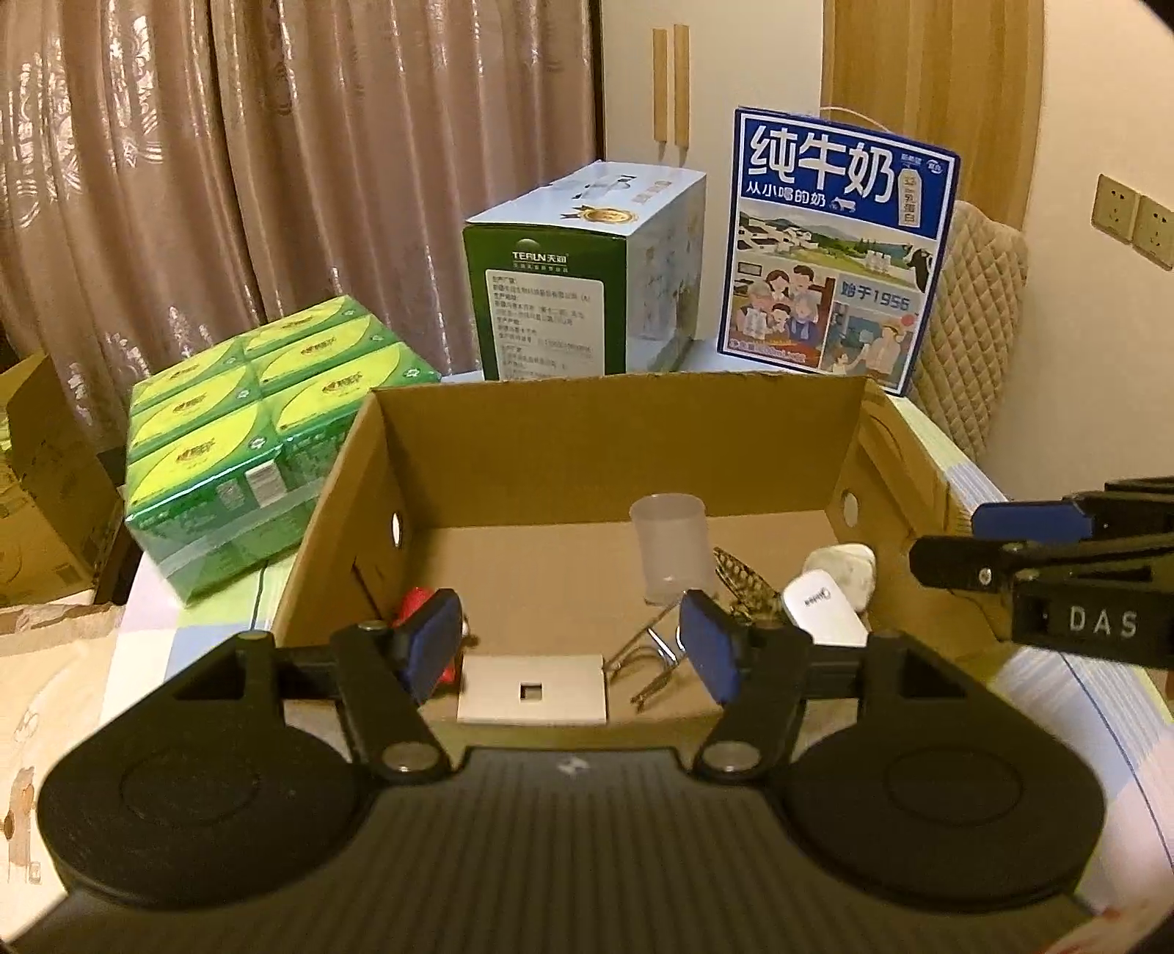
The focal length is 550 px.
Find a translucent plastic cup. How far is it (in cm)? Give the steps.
Location: (670, 525)
Endpoints: (640, 553), (708, 540)
Apparent size = sqrt((708 - 640)^2 + (553 - 540)^2) = 69 px
Actual size ≈ 4.9 cm
Distance = focal length * actual size / apparent size = 550 * 4.9 / 69 = 39.1 cm
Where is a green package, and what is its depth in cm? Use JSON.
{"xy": [303, 359], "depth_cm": 43.3}
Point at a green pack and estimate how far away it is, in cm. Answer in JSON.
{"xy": [340, 310], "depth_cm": 51.2}
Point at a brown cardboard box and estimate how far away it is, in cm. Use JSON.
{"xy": [511, 485], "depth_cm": 38.2}
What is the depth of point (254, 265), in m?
1.075
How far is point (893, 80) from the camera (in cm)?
45.0
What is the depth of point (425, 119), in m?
1.035
